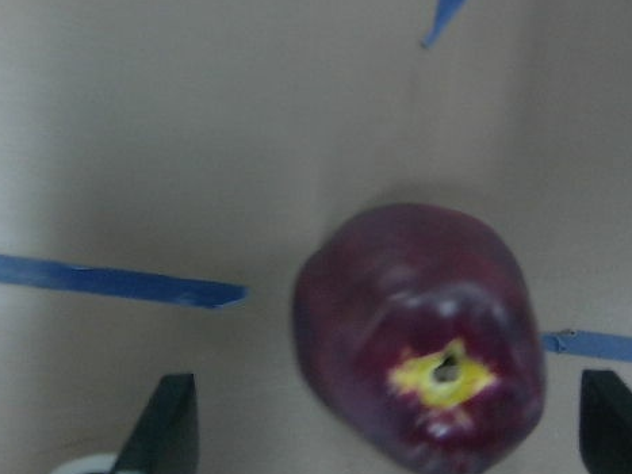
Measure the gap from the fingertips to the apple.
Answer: 1.8 centimeters
